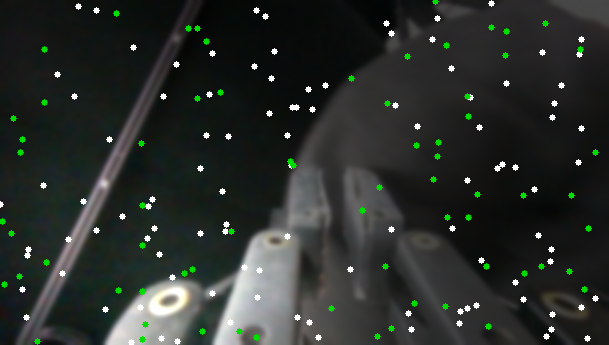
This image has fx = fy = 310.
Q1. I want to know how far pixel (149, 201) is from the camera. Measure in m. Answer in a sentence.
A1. Seen from the camera, pixel (149, 201) lies at a depth of 1.1 m.

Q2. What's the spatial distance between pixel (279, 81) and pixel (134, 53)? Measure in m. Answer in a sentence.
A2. The actual distance between pixel (279, 81) and pixel (134, 53) is close to 0.5 m.

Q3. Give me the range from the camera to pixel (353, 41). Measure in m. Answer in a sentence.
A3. Pixel (353, 41) is at a depth of 1.4 m.

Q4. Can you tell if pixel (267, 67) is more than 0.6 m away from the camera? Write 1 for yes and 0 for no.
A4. 1

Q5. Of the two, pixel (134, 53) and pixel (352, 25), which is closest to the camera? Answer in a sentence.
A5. For pixel (134, 53) versus pixel (352, 25), closer to the camera is pixel (134, 53).

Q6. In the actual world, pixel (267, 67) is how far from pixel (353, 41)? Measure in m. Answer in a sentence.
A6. Pixel (267, 67) and pixel (353, 41) sit about 0.4 m from each other.

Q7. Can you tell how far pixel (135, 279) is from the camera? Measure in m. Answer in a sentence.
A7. The distance from the camera to pixel (135, 279) comes out to 1.2 m.

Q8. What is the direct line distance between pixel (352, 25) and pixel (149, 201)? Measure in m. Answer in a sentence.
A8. The straight-line distance between pixel (352, 25) and pixel (149, 201) is 1.1 m.

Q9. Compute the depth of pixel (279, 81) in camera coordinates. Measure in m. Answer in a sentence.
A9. The camera sees pixel (279, 81) at a depth of 1.3 m.

